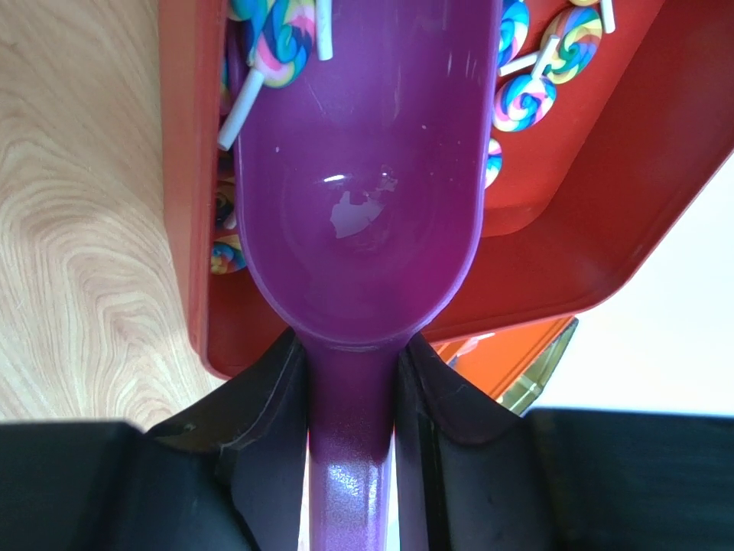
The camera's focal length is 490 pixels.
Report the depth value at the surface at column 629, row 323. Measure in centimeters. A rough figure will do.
63 cm

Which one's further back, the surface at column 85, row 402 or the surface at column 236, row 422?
the surface at column 85, row 402

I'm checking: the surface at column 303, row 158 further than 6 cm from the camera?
yep

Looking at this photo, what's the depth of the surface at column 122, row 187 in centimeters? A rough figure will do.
15 cm

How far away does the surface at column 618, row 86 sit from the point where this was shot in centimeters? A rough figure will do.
21 cm

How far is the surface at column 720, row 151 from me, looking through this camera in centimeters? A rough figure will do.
19 cm

